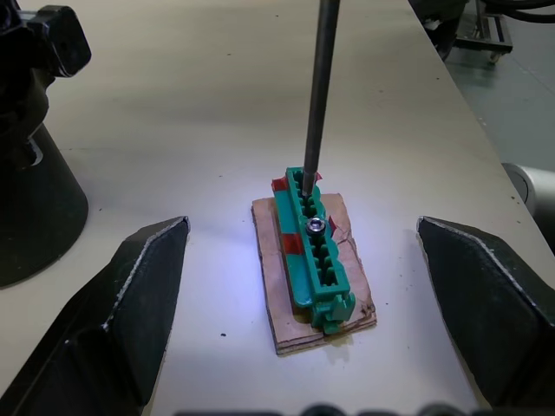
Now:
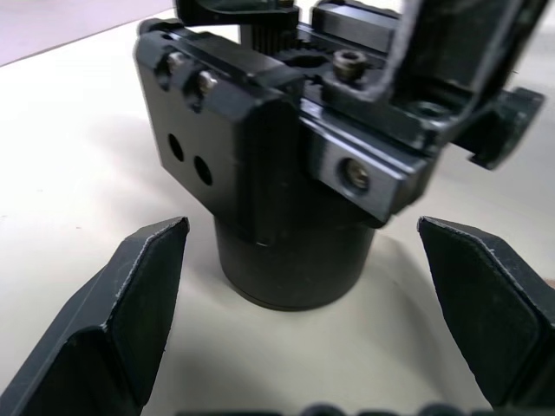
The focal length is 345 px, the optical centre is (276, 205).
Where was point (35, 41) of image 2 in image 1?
out of view
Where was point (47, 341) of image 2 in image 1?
on the gripper
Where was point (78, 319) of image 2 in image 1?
on the gripper
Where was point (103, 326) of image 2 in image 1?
on the gripper
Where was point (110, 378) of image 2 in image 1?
on the gripper
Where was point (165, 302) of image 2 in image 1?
on the gripper
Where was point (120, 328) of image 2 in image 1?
on the gripper
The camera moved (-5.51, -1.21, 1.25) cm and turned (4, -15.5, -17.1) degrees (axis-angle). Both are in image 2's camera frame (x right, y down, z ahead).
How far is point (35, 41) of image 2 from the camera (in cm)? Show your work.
In image 1: out of view, so can't triangulate
Depth ≈ 25.0 cm
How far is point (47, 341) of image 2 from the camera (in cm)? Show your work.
In image 1: it moves with the camera, so can't triangulate
Depth ≈ 5.4 cm
